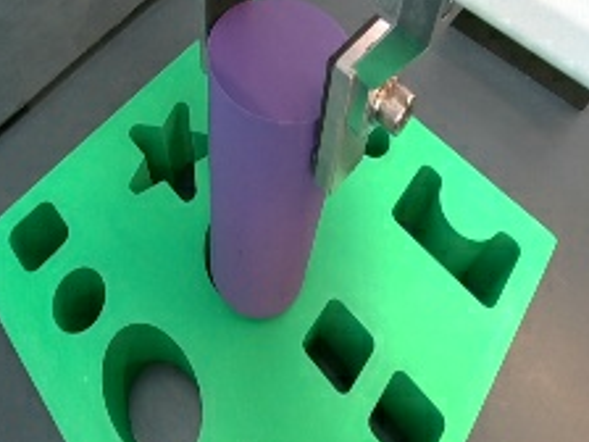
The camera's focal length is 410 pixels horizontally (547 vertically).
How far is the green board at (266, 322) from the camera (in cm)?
20.1
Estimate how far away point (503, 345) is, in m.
0.20
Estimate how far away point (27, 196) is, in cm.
23.3
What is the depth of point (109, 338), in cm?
20.0
